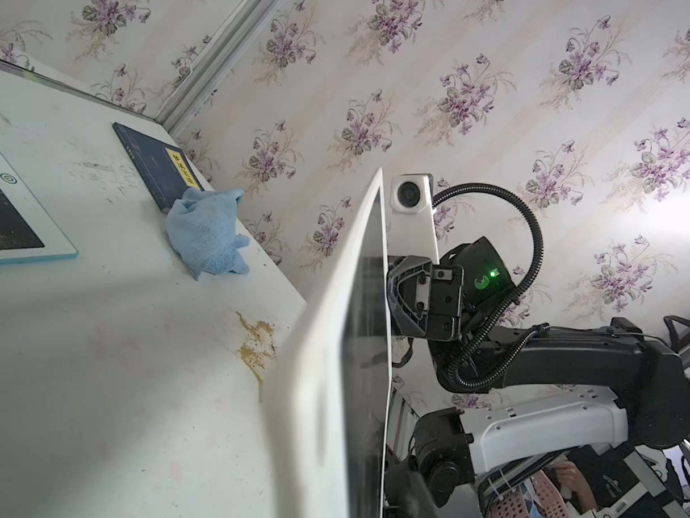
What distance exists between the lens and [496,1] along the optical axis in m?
0.746

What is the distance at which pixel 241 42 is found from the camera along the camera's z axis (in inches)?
33.34

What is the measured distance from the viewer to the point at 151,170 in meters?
0.641

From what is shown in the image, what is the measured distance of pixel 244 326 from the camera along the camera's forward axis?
0.559 meters

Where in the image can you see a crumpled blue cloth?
[209,228]

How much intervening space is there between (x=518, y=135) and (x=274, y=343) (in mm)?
599

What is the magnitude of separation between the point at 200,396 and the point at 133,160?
1.321 feet

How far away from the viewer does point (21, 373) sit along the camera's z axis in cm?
29.6

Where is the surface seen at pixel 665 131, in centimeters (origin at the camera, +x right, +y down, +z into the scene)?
(60.7, -22.4, 69.0)

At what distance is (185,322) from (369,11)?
68.1 centimetres

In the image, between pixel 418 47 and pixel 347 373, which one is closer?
pixel 347 373

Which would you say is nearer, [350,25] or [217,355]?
[217,355]

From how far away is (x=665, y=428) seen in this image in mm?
408

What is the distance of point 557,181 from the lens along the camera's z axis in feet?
2.430

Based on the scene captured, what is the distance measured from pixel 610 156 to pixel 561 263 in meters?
0.211

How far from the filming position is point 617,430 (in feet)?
1.404

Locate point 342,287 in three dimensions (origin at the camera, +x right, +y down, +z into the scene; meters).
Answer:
(0.000, 0.005, 0.070)

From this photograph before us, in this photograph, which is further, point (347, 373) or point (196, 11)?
point (196, 11)
